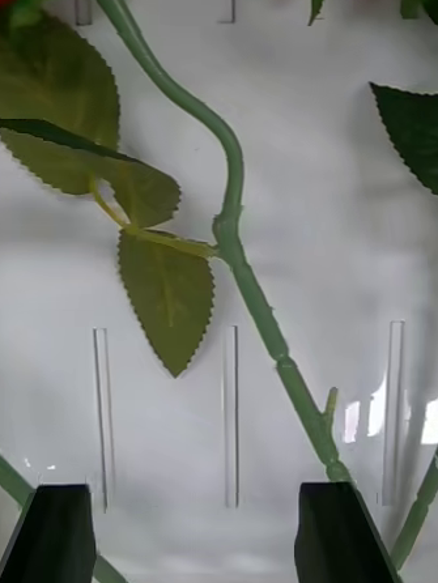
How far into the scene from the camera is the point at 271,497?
0.209 m

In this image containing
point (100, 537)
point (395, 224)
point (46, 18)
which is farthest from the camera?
point (100, 537)

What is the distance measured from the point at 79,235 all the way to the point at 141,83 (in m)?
0.057

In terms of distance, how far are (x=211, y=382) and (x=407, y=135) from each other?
0.357 feet

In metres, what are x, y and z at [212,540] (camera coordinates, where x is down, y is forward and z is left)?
(0.098, 0.212, 0.003)

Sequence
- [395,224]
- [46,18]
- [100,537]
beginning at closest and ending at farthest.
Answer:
[46,18]
[395,224]
[100,537]

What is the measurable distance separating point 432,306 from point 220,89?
4.29 inches

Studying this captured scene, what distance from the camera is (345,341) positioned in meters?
0.195

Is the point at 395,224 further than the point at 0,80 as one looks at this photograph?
Yes

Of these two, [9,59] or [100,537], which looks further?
[100,537]

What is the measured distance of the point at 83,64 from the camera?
160 mm

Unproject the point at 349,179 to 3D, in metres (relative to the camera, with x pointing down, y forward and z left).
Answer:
(-0.039, 0.179, -0.045)

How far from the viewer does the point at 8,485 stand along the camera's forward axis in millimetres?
201

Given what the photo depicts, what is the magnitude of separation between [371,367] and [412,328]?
21 mm

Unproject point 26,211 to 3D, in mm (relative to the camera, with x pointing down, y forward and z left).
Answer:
(-28, 175, 68)

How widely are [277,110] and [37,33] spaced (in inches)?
3.28

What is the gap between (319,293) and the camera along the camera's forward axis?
189mm

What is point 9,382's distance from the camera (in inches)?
7.51

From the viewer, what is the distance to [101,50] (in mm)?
163

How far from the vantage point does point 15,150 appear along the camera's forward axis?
6.60 inches

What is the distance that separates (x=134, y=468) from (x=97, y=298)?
0.069 meters

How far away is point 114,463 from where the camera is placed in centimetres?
20.2

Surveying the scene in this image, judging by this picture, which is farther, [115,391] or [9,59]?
[115,391]
